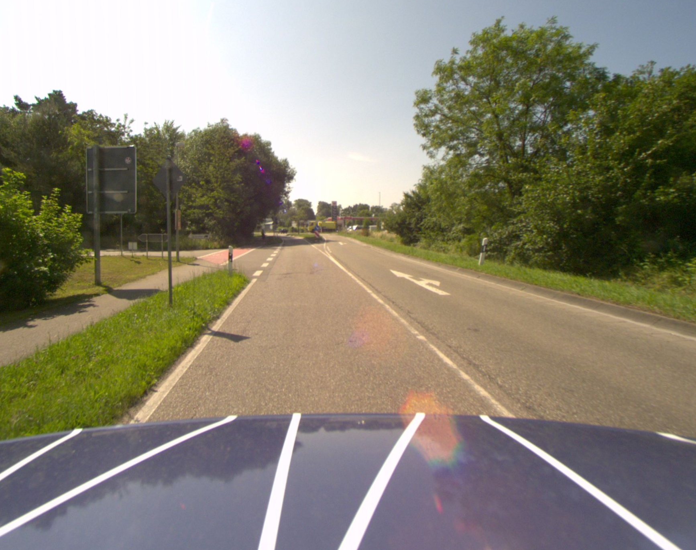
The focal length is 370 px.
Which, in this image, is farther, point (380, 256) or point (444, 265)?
point (380, 256)

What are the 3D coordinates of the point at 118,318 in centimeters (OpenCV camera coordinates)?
(-435, 83, 648)

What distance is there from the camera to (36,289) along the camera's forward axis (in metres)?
7.51

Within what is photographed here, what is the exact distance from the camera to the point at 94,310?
8.00 meters

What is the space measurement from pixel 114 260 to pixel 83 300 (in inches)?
399

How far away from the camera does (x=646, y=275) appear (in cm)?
1055

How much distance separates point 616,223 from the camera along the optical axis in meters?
11.8

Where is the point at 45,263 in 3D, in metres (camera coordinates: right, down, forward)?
(-6.84, -0.23, 7.37)

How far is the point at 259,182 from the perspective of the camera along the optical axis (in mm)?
41674

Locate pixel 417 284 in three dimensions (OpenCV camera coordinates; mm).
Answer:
(1842, 224, 10754)

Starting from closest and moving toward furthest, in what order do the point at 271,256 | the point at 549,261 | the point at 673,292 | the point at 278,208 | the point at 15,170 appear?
the point at 673,292
the point at 549,261
the point at 271,256
the point at 15,170
the point at 278,208

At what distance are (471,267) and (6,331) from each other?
12.4 metres

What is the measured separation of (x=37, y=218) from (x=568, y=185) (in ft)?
49.2

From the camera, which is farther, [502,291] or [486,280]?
[486,280]

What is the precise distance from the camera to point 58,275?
7.47m

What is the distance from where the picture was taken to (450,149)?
15.6 m

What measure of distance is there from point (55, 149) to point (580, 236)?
34.9 metres

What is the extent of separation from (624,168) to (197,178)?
126 feet

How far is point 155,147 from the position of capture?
32465mm

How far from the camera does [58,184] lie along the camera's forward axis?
25132 mm

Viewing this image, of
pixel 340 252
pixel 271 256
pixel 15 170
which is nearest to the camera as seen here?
pixel 271 256

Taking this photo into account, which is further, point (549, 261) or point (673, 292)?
point (549, 261)

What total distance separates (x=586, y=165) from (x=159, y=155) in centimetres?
3532
